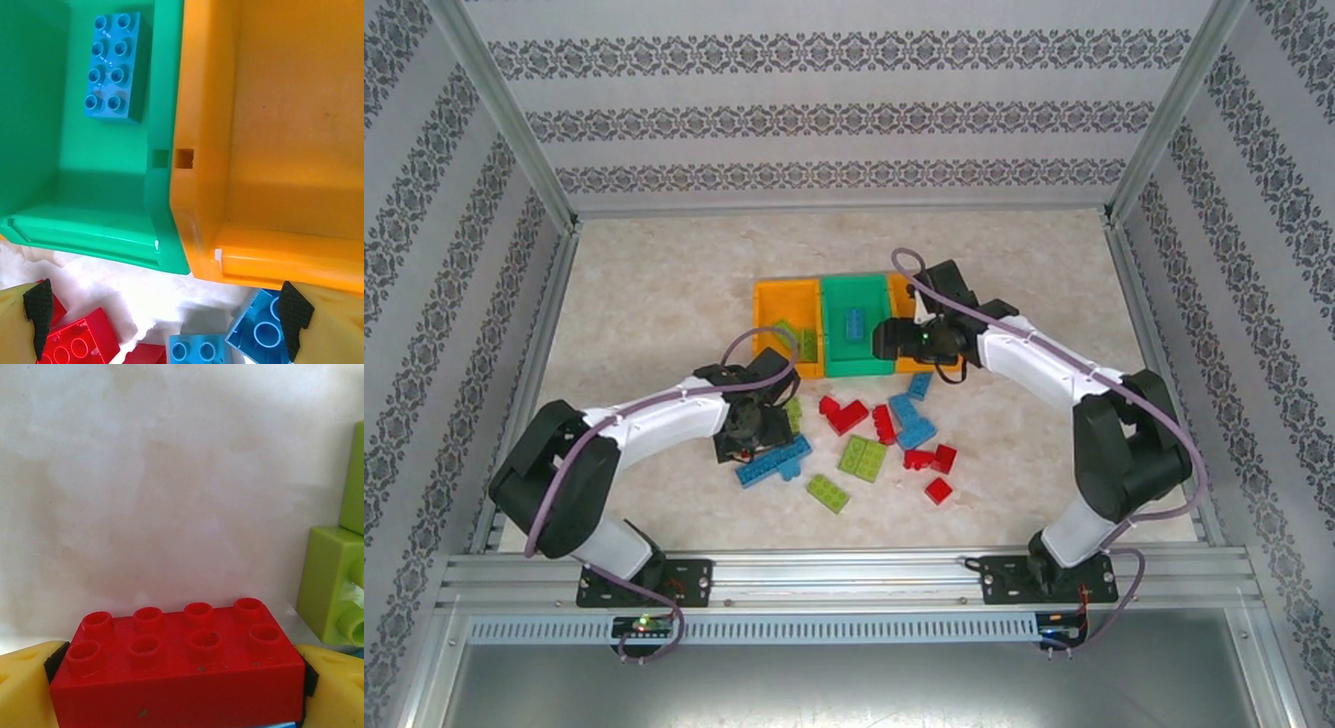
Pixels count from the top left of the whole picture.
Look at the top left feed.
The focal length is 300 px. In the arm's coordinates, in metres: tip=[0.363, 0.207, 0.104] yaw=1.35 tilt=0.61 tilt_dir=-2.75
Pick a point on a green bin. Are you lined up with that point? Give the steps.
Green bin: at (18, 151)
Spot straight below the gripper: (200, 266)
Offset right in the image ≈ -0.115 m
Offset up in the image ≈ 0.059 m
Image right, in the arm's axes = (cos(yaw), sin(yaw)) = (cos(1.35), sin(1.35)) = (0.219, 0.976)
Image up, in the arm's axes = (-sin(yaw), cos(yaw)) = (-0.976, 0.219)
Move = offset right × image right + offset up × image up = -0.115 × (0.219, 0.976) + 0.059 × (-0.976, 0.219) = (-0.083, -0.099) m
Target = tip + move = (0.363, 0.207) + (-0.083, -0.099) = (0.280, 0.108) m
Distance to move = √((-0.083)² + (-0.099)²) = 0.129 m
Lined up (within 0.02 m)? 0.129 ≥ 0.02, so no
